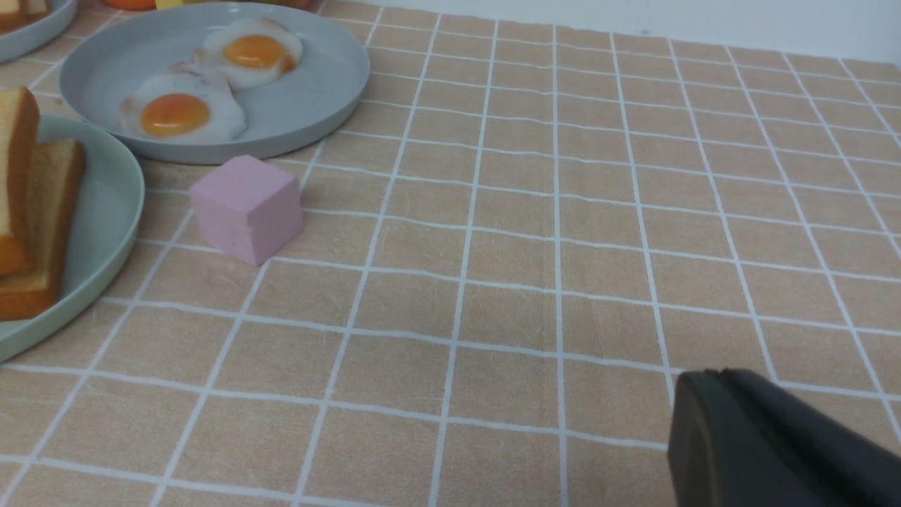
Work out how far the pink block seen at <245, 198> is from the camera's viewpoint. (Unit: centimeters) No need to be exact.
Close to 29cm.
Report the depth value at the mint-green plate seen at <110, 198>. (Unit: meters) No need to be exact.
Approximately 0.33m.
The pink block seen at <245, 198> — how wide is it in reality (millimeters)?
Something like 54mm.
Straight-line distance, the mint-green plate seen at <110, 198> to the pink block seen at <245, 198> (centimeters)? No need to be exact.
About 9cm.
